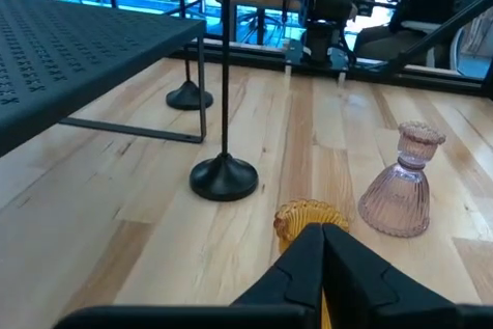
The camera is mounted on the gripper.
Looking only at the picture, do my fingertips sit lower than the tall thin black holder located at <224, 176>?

Yes.

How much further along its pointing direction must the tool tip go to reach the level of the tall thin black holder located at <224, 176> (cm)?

Close to 21.9 cm.

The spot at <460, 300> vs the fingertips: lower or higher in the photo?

In the photo, the spot at <460, 300> appears lower than the fingertips.

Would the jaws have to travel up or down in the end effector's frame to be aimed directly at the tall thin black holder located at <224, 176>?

It's down in the gripper's frame.

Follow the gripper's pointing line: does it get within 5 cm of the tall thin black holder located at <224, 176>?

No.

